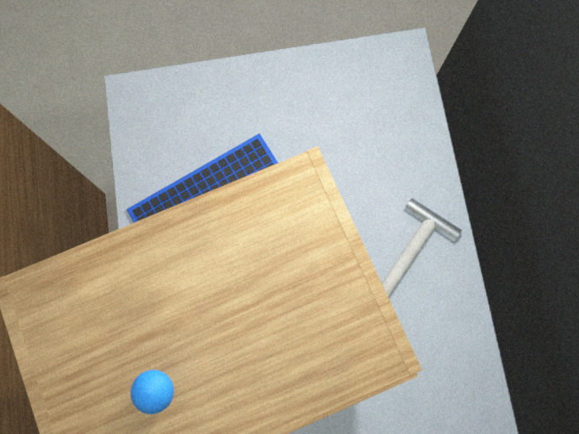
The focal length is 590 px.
The ball seen at x=152, y=392 appears at a camera distance of 52.7 centimeters.
From the lens, pixel x=506, y=293 is about 127.4 centimeters away.
The hammer seen at x=418, y=240 is at a depth of 111.5 centimeters.
The camera is separated from pixel x=151, y=278 by 58.9 centimeters.
The 3D distance between the ball seen at x=152, y=392 and pixel x=161, y=199 comes to 65.2 centimeters.
